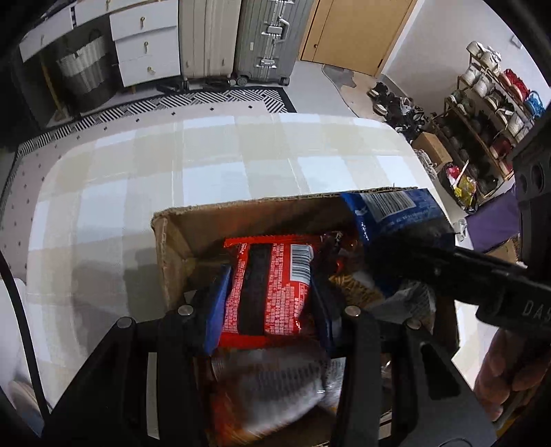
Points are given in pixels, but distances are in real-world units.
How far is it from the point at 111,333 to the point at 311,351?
0.088 m

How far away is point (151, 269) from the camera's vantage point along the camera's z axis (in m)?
0.180

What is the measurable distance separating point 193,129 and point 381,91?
1903 millimetres

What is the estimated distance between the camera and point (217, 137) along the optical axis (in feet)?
0.874

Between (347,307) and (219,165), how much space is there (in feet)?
0.714

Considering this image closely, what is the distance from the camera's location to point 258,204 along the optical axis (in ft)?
0.398

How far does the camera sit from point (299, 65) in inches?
60.28

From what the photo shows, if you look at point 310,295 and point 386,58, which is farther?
point 386,58

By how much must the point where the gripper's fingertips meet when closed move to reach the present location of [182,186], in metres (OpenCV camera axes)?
(-0.102, -0.069, 0.094)

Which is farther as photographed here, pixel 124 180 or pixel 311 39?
pixel 311 39

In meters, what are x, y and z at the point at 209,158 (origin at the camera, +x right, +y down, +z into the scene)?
(-0.076, -0.073, 0.247)

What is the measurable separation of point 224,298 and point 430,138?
1562 mm

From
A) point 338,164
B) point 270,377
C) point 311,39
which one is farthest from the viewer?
point 311,39

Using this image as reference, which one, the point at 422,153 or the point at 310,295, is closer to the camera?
the point at 310,295

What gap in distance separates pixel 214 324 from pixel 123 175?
9.33 inches

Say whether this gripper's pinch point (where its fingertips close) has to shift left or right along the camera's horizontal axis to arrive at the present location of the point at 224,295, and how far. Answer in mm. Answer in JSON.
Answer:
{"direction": "left", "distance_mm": 21}

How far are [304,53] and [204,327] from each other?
2234mm

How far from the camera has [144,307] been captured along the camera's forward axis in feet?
0.533

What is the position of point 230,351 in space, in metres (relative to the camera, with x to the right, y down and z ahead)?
(-0.020, 0.067, 0.088)

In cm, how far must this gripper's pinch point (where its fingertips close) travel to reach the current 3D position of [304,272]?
3.3

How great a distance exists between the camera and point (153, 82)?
1.067 meters

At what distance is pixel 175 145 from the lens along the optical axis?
24.9 cm

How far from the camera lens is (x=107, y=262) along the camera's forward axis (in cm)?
17.0

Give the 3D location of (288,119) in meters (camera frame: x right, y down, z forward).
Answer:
(0.027, -0.154, 0.308)

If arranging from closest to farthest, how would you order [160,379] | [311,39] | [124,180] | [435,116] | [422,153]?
[160,379]
[124,180]
[422,153]
[435,116]
[311,39]

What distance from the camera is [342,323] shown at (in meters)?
0.069

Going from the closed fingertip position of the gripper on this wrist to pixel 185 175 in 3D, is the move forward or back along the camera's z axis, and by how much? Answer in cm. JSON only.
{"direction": "forward", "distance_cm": 10.0}
